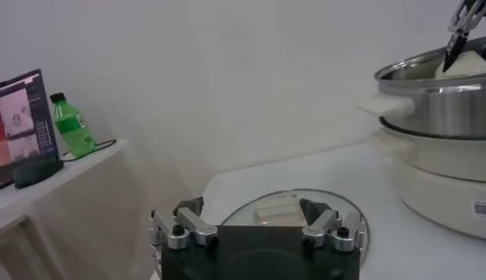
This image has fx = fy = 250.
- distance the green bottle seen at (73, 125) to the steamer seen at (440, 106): 74.5 centimetres
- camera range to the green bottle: 62.6 centimetres
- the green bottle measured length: 16.7 centimetres
